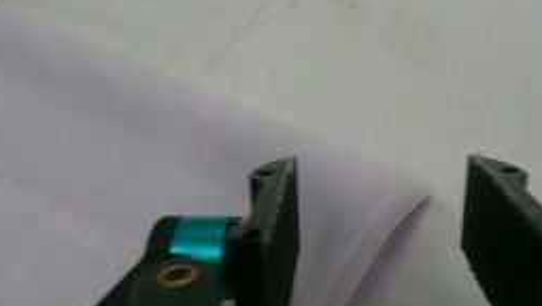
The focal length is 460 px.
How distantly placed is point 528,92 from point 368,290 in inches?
3.46

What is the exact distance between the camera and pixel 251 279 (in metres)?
0.072

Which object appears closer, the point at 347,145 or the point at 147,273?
the point at 147,273

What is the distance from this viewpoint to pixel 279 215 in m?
0.080

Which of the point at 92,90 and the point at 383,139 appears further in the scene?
the point at 92,90

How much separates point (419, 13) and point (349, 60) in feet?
0.114

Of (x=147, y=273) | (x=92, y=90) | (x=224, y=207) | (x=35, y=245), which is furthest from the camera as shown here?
(x=92, y=90)

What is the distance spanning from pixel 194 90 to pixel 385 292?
108 mm

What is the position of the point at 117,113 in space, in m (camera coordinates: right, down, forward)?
(-0.057, -0.015, 0.186)

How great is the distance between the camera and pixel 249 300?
7.2 cm

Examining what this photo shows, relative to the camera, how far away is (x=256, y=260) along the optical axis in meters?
0.071

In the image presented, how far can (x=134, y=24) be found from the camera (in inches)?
8.58

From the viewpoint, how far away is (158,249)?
0.080 meters

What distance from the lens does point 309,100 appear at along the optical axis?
166mm

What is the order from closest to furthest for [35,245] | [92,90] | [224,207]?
1. [224,207]
2. [35,245]
3. [92,90]

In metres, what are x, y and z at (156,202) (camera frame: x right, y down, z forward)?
(-0.036, 0.016, 0.153)

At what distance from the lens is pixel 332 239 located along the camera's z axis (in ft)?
0.361

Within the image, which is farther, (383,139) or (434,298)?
(383,139)

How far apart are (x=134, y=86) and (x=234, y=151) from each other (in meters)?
0.062

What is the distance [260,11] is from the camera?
201mm

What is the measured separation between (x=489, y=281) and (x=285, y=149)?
7.7 centimetres

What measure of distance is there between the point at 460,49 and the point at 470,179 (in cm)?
8.4

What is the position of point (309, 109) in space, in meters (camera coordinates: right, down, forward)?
(0.014, -0.015, 0.164)
